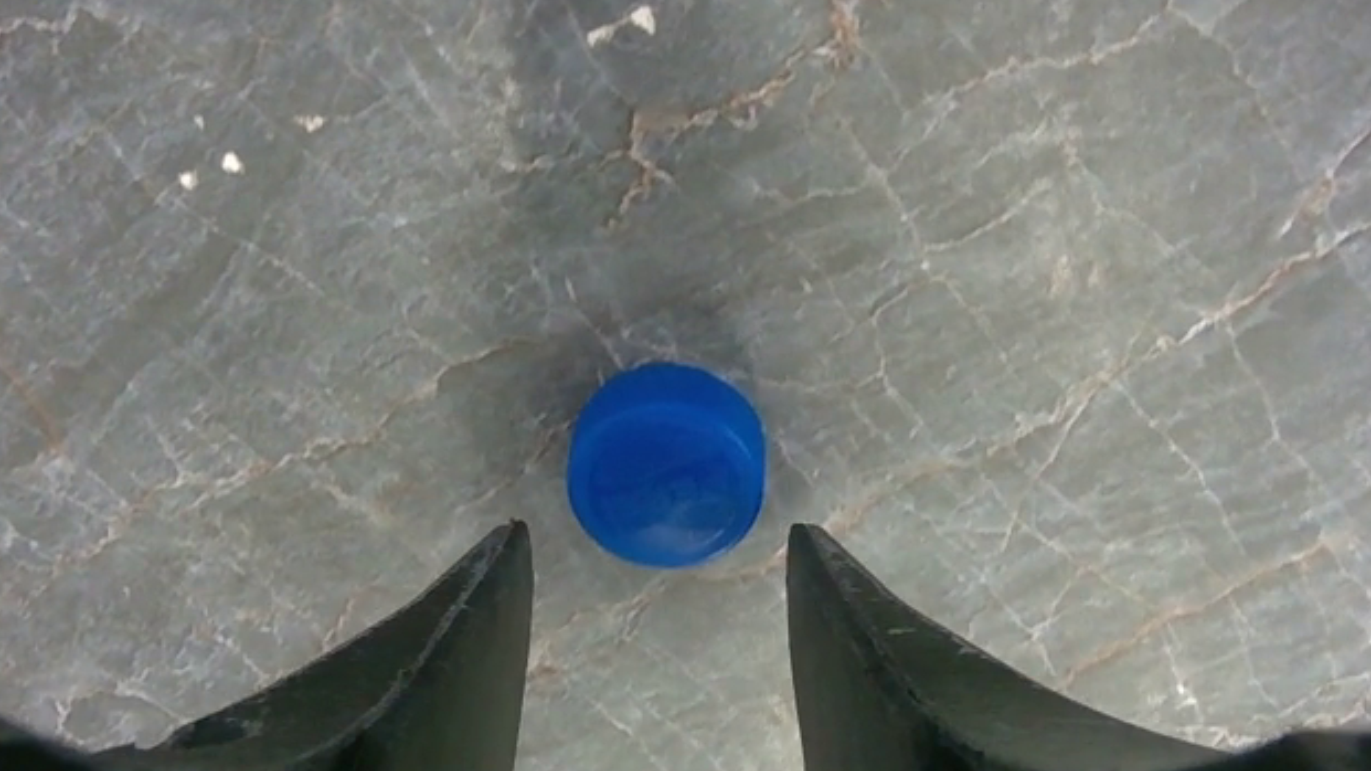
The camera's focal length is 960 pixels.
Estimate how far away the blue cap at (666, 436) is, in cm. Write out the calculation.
Physical span ≈ 3.1 cm
Opposite edges: (666, 363), (666, 566)
Span in the image = 566 - 363 = 203 px
Distance from the camera = focal length · physical span / span in the image = 960 · 3.1 / 203 = 14.7 cm
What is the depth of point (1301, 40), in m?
0.12
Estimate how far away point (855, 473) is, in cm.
15.1
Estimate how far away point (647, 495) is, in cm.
13.9
